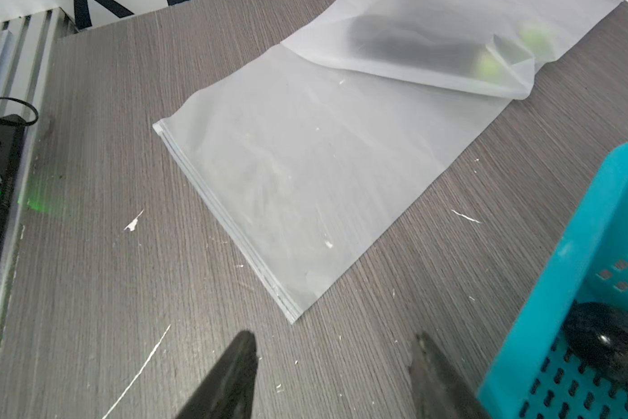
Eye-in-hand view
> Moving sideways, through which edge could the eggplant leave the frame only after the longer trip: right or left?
left
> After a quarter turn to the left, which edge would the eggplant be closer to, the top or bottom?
top
